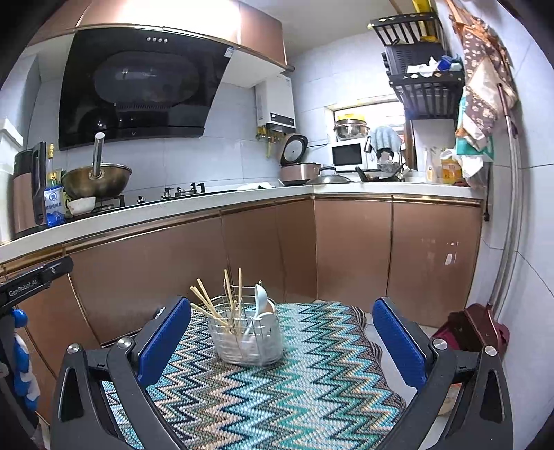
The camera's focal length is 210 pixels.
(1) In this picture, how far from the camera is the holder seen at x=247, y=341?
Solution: 365 mm.
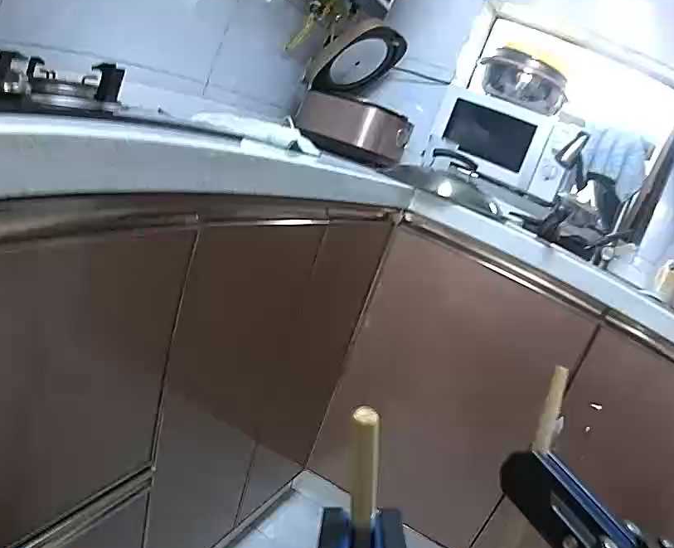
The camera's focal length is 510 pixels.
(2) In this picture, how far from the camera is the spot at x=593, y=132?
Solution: 1112 mm.
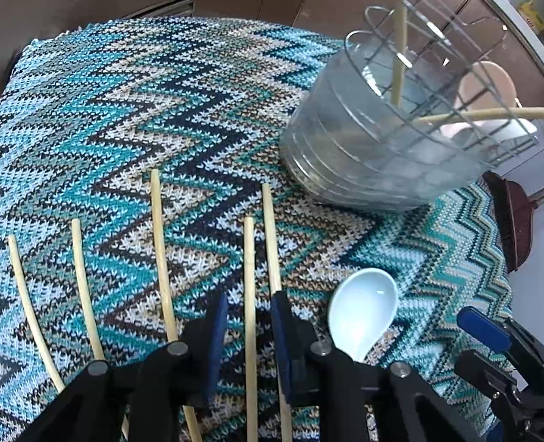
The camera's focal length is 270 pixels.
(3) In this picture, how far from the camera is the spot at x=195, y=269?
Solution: 139 mm.
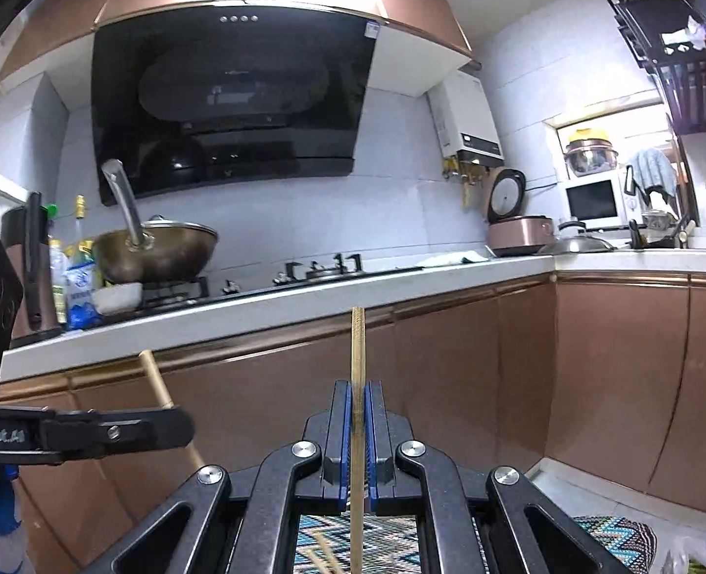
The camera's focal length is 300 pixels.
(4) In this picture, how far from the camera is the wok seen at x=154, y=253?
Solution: 495 mm.
